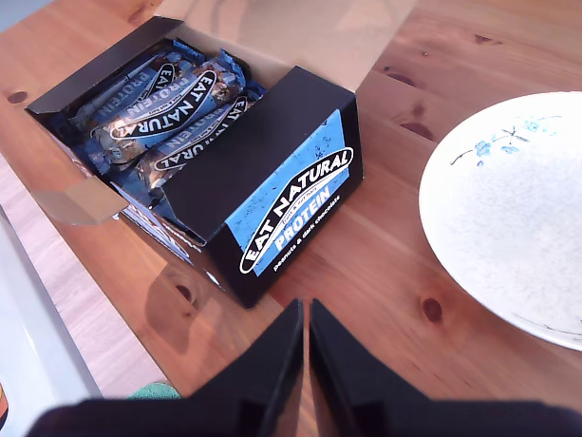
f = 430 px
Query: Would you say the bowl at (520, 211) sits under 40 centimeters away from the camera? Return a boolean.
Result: true
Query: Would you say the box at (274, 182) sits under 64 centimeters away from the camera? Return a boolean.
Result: true
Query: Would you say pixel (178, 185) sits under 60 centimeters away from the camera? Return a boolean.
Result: true
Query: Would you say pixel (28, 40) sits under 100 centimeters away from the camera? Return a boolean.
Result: true
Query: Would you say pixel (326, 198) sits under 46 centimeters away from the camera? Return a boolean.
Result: true
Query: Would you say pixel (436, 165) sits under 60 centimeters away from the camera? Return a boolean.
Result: true
